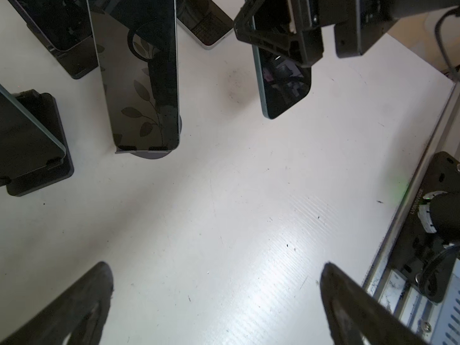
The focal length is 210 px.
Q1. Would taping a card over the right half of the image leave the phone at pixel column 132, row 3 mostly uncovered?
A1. yes

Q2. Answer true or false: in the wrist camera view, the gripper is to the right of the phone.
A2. true

